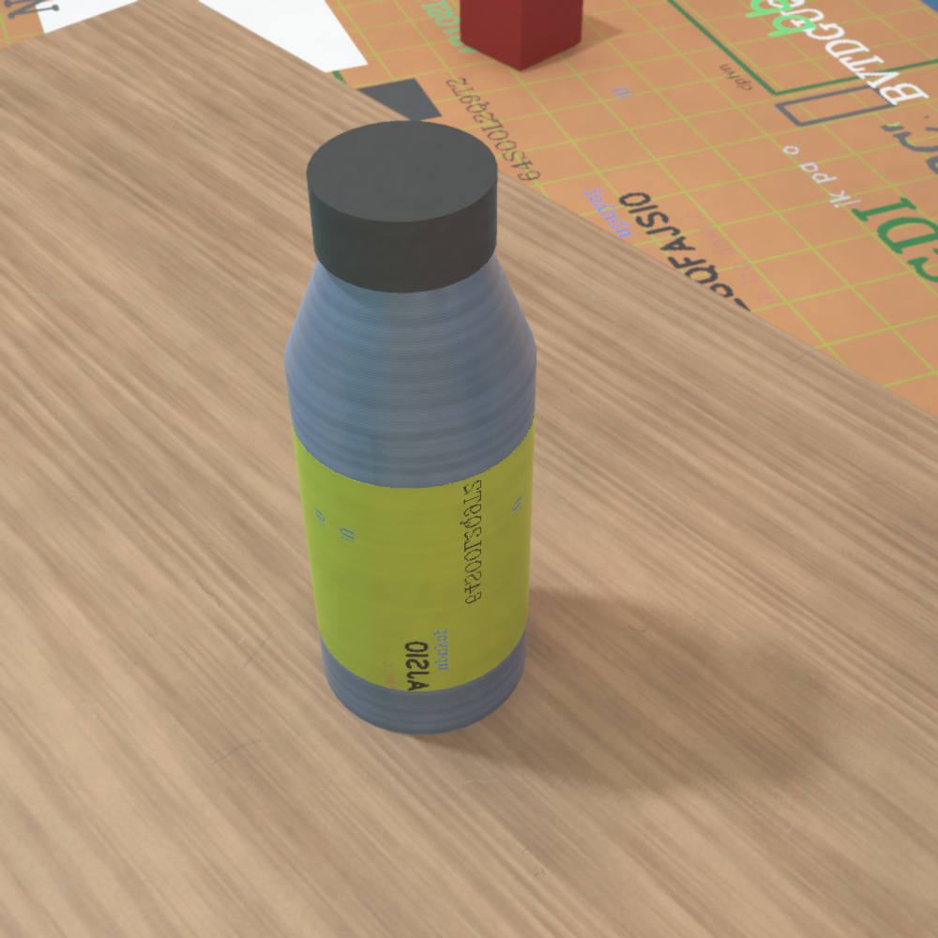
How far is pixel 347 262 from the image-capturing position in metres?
0.209

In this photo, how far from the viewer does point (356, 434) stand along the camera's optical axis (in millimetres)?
223

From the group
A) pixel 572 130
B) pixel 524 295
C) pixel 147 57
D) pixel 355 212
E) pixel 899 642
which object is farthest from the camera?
pixel 147 57

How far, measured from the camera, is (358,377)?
0.717ft

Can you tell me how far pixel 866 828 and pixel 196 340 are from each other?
8.53 inches

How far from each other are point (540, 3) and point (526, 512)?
28.0cm

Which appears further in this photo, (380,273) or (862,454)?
(862,454)

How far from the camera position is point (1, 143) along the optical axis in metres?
0.451

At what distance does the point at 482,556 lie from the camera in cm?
24.6

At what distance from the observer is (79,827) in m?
0.263

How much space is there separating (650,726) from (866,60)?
1.023 feet

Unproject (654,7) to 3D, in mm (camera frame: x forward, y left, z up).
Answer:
(524, -72, 179)

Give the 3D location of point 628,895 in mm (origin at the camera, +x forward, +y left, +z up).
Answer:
(252, -30, -80)

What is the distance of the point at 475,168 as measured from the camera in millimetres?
212

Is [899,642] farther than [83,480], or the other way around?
[83,480]

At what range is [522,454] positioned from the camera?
240 mm

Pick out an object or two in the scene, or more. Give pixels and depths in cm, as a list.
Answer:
- bottle (414, 429): 22.0 cm

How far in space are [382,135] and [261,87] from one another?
0.911 ft
